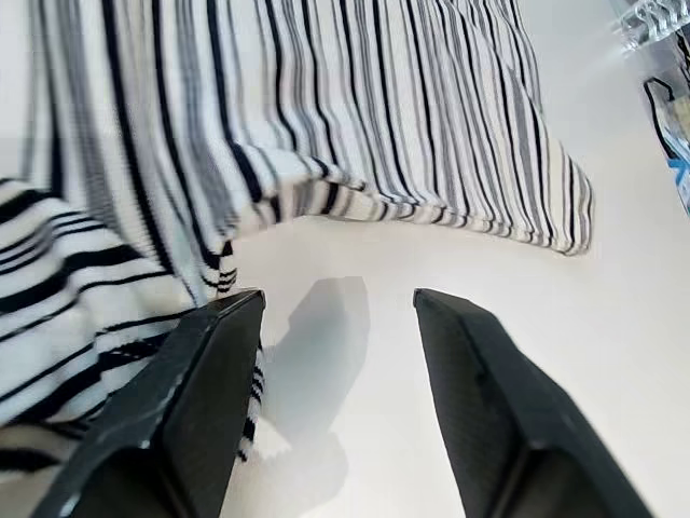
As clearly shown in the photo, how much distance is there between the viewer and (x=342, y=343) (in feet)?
0.415

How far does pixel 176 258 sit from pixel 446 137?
0.536 ft

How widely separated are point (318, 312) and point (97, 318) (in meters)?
0.068

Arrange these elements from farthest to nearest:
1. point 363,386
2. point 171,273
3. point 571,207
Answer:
point 571,207
point 363,386
point 171,273

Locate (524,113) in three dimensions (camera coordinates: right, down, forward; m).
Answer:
(0.134, -0.122, 0.242)

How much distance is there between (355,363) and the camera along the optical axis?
5.01 inches

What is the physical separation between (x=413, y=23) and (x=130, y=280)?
0.211 m

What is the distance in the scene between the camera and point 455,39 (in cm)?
21.6

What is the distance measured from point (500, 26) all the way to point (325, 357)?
0.978 feet

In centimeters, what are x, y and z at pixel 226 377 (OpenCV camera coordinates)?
(-2.5, 2.2, 7.1)

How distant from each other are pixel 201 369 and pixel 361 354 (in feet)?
0.254

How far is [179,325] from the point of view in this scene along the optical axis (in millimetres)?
70

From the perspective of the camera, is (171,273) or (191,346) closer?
(191,346)

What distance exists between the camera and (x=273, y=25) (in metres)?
0.133

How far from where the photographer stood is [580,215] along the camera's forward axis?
0.825 ft

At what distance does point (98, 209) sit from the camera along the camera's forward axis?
0.280 ft

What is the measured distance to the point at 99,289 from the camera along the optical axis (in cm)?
7.4

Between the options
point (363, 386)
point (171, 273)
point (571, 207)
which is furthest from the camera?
point (571, 207)

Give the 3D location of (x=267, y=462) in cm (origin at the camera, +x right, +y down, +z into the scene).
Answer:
(-2.3, 5.7, 10.2)

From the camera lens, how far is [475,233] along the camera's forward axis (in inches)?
7.34

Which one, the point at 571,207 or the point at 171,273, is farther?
the point at 571,207

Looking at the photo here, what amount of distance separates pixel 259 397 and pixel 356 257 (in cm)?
6.6

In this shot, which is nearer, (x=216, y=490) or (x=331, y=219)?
(x=216, y=490)
